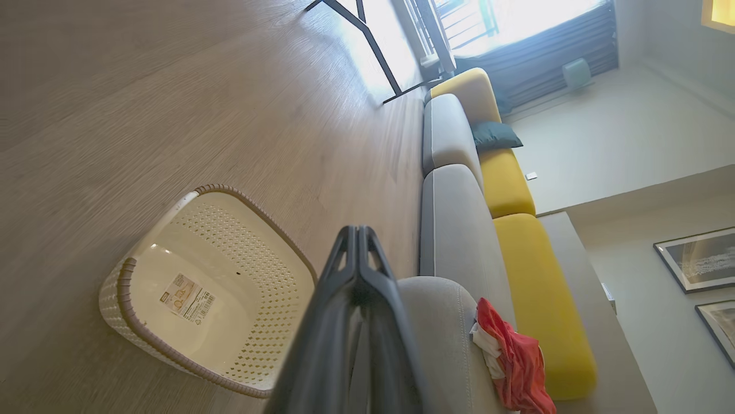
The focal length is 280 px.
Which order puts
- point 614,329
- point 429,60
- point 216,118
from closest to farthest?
point 216,118, point 614,329, point 429,60

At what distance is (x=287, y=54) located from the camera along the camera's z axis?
0.979m

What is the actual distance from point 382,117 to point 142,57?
126.8 centimetres

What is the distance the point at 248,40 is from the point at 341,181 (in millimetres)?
529

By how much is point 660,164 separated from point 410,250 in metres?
2.272

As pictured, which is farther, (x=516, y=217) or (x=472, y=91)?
(x=472, y=91)

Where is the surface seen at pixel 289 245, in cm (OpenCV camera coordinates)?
(-13.7, 8.7, 50.8)

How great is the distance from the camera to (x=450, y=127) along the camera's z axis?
2224mm

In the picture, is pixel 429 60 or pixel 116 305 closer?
pixel 116 305

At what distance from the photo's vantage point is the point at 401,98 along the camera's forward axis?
7.041 ft

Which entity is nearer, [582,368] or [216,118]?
[216,118]

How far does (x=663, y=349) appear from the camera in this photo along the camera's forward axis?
157.7cm

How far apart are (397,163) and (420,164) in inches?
18.59

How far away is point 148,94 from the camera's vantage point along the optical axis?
0.526m

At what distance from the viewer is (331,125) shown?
1.102m

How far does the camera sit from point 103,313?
35.4 cm

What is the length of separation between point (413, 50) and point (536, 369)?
3.458 meters

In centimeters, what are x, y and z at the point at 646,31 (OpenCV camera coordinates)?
(301.6, -177.6, 280.6)

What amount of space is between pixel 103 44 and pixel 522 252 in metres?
2.092

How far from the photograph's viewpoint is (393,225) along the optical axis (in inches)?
52.78

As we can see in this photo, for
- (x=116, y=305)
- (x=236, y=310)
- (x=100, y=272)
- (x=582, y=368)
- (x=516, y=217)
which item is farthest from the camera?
(x=516, y=217)

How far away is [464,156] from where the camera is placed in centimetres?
196.2

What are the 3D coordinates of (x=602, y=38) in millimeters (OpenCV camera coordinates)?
(2658, -1780, 2998)
